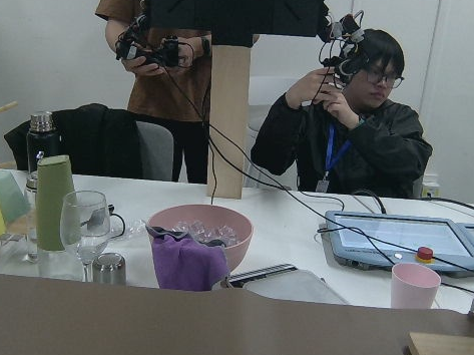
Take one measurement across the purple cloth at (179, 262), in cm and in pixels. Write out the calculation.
True size ≈ 12.1 cm
Edges: (153, 261), (227, 264)
Size in the image = sqrt((227 - 153)^2 + (264 - 261)^2) = 74 px
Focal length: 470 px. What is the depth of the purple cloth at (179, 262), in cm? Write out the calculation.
Distance from the camera = focal length * true size / size in the image = 470 * 12.1 / 74 = 76.9 cm
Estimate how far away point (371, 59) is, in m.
1.357
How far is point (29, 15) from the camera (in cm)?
241.2
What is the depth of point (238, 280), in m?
0.824
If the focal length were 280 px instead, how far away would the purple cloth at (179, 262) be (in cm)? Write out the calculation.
Distance from the camera = focal length * true size / size in the image = 280 * 12.1 / 74 = 45.8 cm
